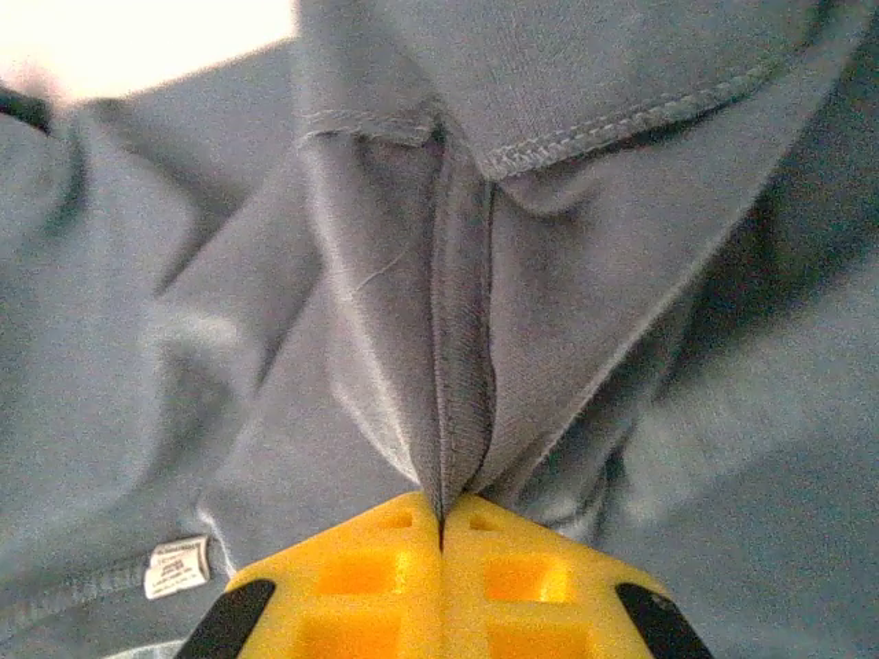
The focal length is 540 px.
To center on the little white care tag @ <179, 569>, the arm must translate left.
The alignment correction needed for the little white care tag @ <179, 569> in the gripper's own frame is 9.4 centimeters left and 9.0 centimeters down.
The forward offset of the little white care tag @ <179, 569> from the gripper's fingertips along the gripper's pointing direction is 6.2 centimeters.
